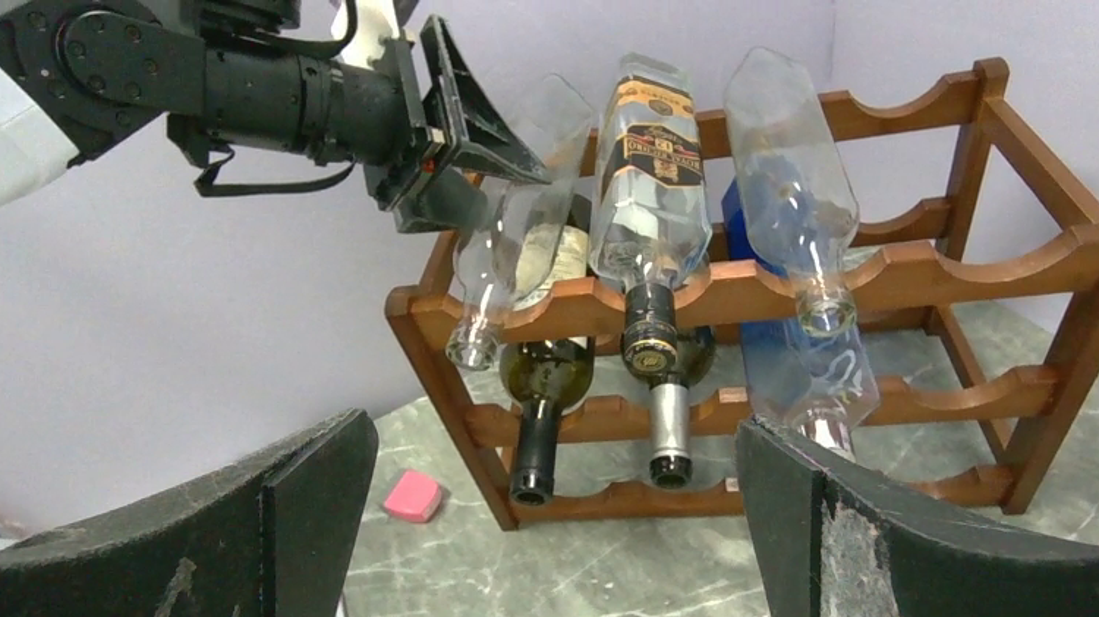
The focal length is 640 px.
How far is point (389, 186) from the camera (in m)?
0.401
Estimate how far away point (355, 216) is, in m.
0.612
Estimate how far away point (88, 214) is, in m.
0.516
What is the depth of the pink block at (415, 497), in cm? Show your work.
Real size ~ 4.4 cm
Edges: (402, 517), (429, 478)
Apparent size = sqrt((429 - 402)**2 + (517 - 478)**2) = 47 px
Depth = focal length * real size / apparent size = 640 * 4.4 / 47 = 59.9 cm
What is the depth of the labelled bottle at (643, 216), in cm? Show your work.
Real size ~ 7.2 cm
Edges: (594, 213), (708, 220)
Apparent size = sqrt((708 - 594)**2 + (220 - 213)**2) = 114 px
Depth = focal length * real size / apparent size = 640 * 7.2 / 114 = 40.4 cm
